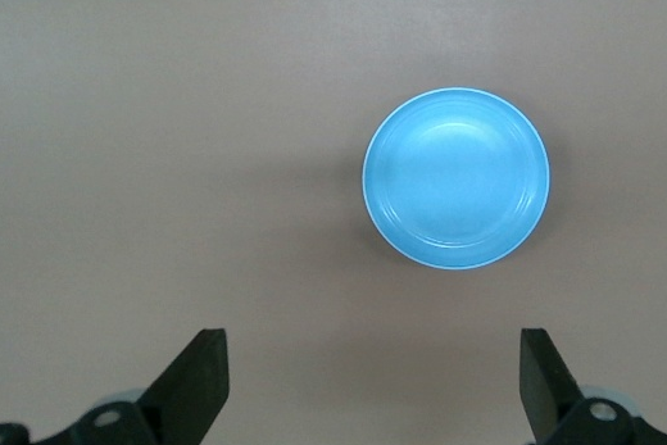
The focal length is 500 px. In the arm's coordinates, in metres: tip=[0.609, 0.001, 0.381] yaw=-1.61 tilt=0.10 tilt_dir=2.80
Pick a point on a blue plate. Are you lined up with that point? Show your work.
Blue plate: pixel (455, 166)
Spot straight below the gripper: (407, 143)
Error right in the image: about 0.052 m
Error up in the image: about -0.026 m
Image right, in the arm's axes = (cos(yaw), sin(yaw)) = (cos(-1.61), sin(-1.61)) = (-0.039, -0.999)
Image up, in the arm's axes = (-sin(yaw), cos(yaw)) = (0.999, -0.039)
Move = error right * image right + error up * image up = 0.052 * (-0.039, -0.999) + (-0.026) * (0.999, -0.039) = (-0.028, -0.051) m
Target = tip + move = (0.609, 0.001) + (-0.028, -0.051) = (0.581, -0.050) m
Length of the move = sqrt((-0.028)^2 + (-0.051)^2) = 0.058 m
Lined up (within 0.02 m)? 0.058 >= 0.02, so no
